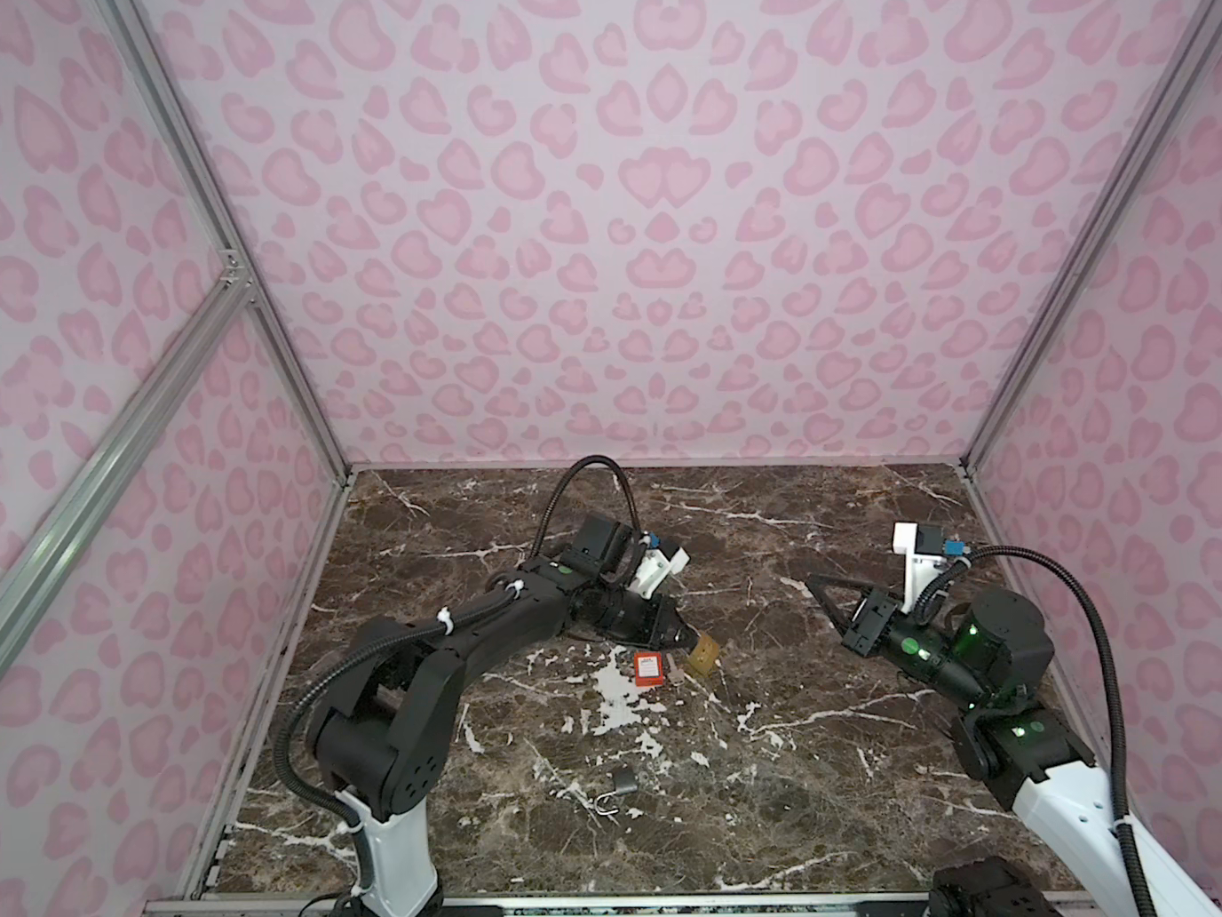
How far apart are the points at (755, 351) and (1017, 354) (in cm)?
42.8
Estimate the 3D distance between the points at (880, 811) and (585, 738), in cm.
38.8
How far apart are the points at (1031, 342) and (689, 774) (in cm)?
85.0
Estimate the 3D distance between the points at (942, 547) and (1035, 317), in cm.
61.6
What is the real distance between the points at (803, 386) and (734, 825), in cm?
70.7
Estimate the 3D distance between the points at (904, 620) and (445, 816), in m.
0.602
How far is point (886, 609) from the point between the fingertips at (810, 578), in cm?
10.8
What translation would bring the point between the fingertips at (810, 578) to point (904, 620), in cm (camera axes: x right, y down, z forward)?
7.0, 3.4, -7.8
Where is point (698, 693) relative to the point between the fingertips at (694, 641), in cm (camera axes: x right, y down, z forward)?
1.4, 8.8, 7.6
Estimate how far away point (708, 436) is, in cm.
122.1
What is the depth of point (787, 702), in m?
0.935
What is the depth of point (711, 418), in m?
1.195
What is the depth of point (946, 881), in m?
0.681
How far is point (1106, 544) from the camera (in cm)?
95.3
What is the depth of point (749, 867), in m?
0.802
